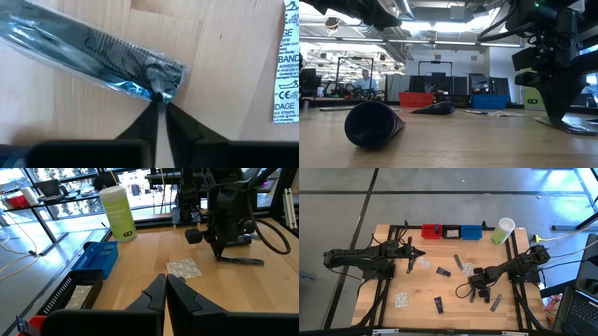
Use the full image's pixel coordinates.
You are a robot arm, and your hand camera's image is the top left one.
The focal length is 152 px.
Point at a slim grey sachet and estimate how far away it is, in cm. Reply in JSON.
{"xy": [97, 51], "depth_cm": 10.0}
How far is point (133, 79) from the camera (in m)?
0.102
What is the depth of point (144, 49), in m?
0.100
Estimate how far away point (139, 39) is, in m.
0.098
